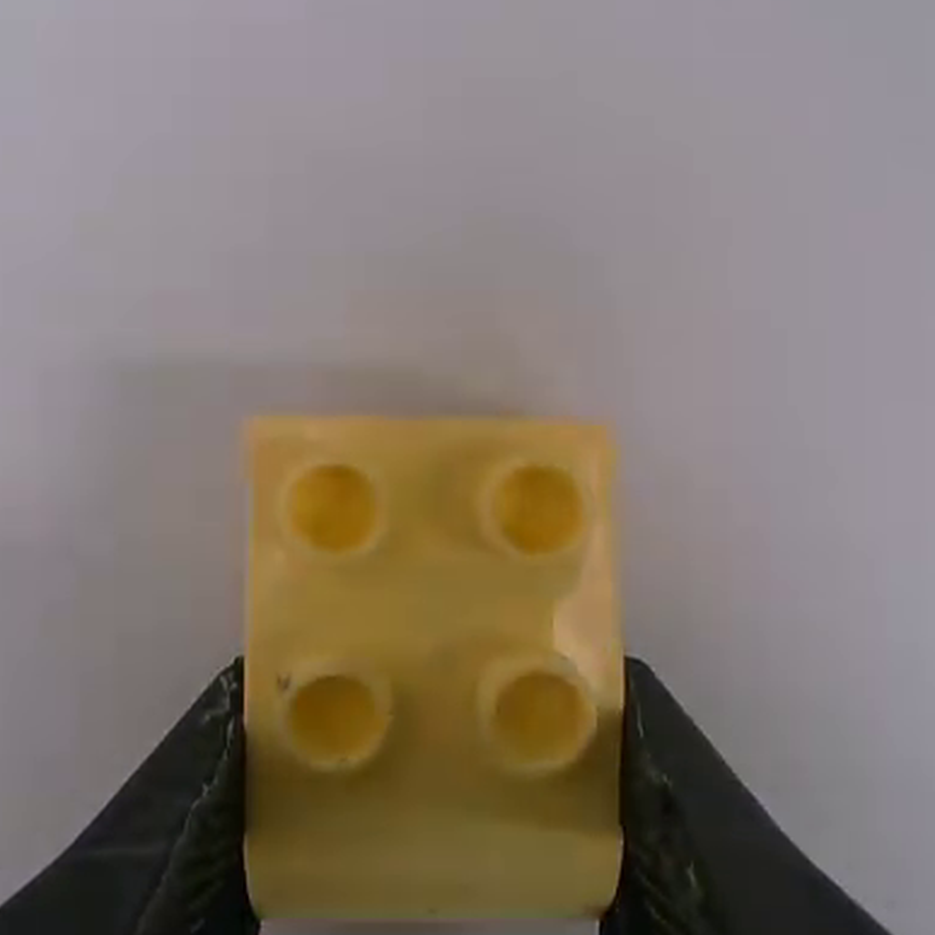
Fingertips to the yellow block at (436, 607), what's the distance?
0.023 metres
